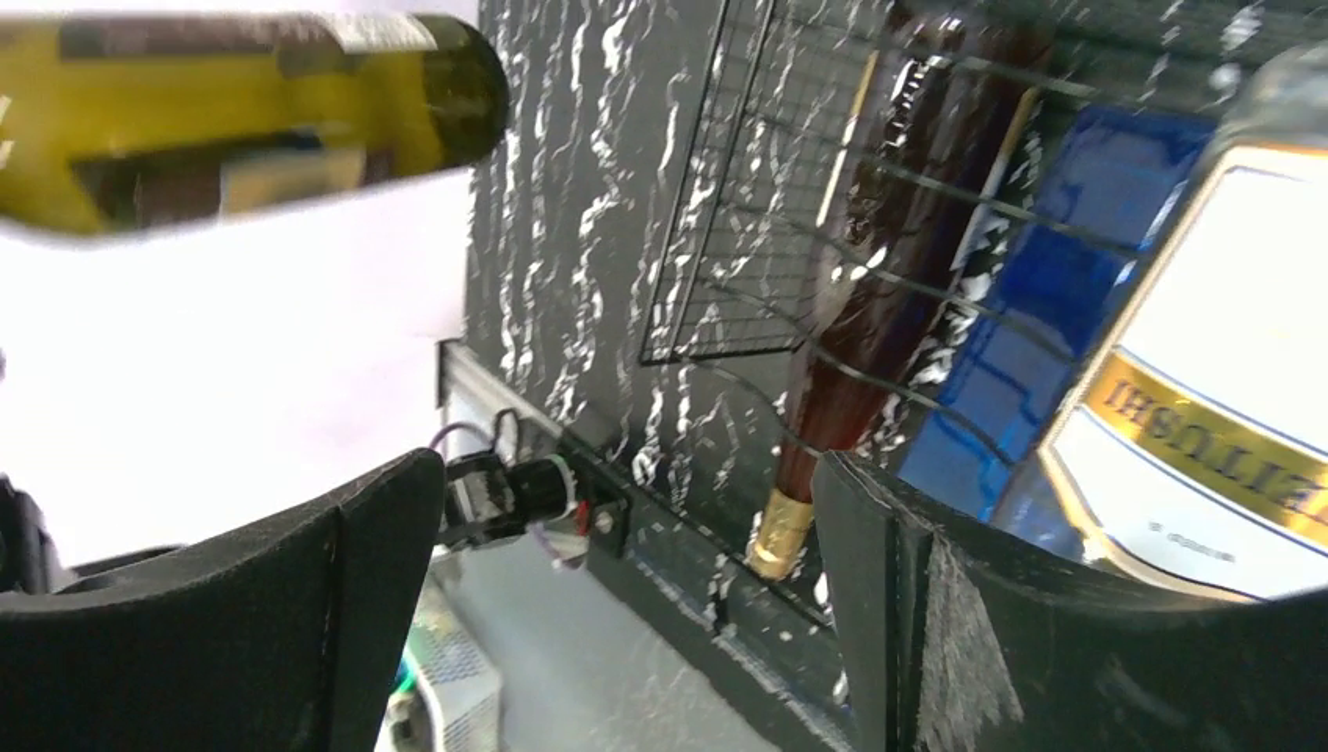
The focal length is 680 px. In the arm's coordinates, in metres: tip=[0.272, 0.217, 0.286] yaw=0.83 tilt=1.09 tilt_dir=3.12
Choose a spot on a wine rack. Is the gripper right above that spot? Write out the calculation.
Wine rack: pixel (1154, 55)
Spot straight below the gripper: (1094, 368)
Offset right in the image ≈ 0.015 m
Offset up in the image ≈ 0.135 m
Image right, in the arm's axes = (cos(yaw), sin(yaw)) = (cos(0.83), sin(0.83)) = (0.675, 0.738)
Image up, in the arm's axes = (-sin(yaw), cos(yaw)) = (-0.738, 0.675)
Move = offset right * image right + offset up * image up = 0.015 * (0.675, 0.738) + 0.135 * (-0.738, 0.675) = (-0.090, 0.102) m
Goal = tip + move = (0.272, 0.217) + (-0.090, 0.102) = (0.182, 0.319) m
Length of the move = sqrt((-0.090)^2 + 0.102^2) = 0.136 m
Lined up (within 0.02 m)? 0.136 >= 0.02, so no
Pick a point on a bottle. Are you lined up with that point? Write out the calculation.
Bottle: pixel (182, 118)
Spot straight below the gripper: (1094, 368)
Offset right in the image ≈ -0.175 m
Offset up in the image ≈ 0.097 m
Image right, in the arm's axes = (cos(yaw), sin(yaw)) = (cos(0.83), sin(0.83)) = (0.675, 0.738)
Image up, in the arm's axes = (-sin(yaw), cos(yaw)) = (-0.738, 0.675)
Move = offset right * image right + offset up * image up = -0.175 * (0.675, 0.738) + 0.097 * (-0.738, 0.675) = (-0.190, -0.064) m
Goal = tip + move = (0.272, 0.217) + (-0.190, -0.064) = (0.082, 0.153) m
Length of the move = sqrt((-0.190)^2 + (-0.064)^2) = 0.200 m
Lined up (within 0.02 m)? 0.200 >= 0.02, so no
